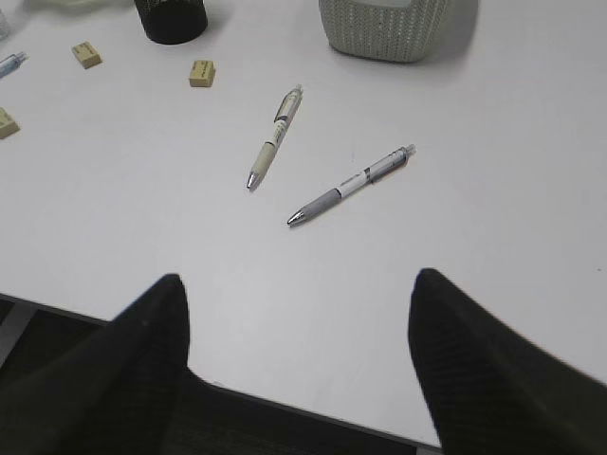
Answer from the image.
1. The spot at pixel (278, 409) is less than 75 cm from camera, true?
Yes.
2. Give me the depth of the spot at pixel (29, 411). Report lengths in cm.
6
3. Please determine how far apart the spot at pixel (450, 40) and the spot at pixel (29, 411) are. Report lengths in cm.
56
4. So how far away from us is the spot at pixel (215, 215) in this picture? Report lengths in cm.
40
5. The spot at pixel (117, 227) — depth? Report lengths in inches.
16
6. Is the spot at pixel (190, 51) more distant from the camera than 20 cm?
Yes.
